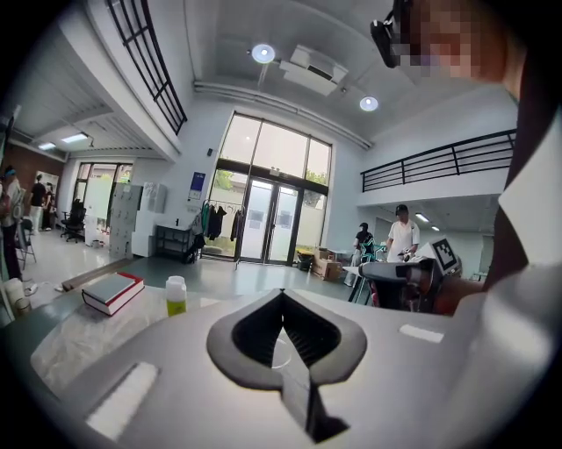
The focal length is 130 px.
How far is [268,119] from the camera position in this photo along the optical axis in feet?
11.676

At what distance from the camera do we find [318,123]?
3.553 metres

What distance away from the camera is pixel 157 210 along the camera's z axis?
2.371 meters

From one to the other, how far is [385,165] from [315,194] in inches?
96.97

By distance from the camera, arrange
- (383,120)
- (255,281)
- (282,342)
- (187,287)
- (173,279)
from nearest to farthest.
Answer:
(173,279)
(282,342)
(187,287)
(255,281)
(383,120)

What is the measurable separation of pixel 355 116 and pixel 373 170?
225.7cm

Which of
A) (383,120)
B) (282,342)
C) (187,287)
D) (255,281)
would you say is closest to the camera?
(282,342)

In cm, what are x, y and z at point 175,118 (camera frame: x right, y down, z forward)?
(-256.3, -256.6, 219.2)

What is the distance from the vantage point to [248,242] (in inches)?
138.79

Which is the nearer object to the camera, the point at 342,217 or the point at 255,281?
the point at 255,281

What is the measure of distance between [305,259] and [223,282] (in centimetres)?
230.4

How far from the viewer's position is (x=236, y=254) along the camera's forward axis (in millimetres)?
3380

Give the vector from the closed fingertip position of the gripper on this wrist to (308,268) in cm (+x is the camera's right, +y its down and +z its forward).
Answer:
(80.8, 125.9, 359.4)

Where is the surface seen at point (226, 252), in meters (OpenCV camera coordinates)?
(-1.470, 0.765, 3.393)

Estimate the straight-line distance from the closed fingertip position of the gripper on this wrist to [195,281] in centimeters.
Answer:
252.1

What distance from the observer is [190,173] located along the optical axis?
278.4 cm

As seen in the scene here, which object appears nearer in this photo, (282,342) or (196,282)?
(282,342)

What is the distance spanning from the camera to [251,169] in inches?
136.71

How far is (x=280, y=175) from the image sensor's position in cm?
368.9

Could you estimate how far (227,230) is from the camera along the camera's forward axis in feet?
11.112

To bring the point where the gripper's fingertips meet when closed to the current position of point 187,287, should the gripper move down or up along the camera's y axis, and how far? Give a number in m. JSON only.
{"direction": "down", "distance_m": 0.927}

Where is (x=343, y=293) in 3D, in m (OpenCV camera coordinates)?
(1.322, 1.459, 2.439)

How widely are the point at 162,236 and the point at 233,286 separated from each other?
2126mm

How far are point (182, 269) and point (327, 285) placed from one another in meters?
3.110

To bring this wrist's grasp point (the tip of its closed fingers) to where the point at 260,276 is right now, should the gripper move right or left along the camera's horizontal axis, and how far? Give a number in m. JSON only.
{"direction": "left", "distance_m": 0.448}

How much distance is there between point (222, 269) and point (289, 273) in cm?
163.6
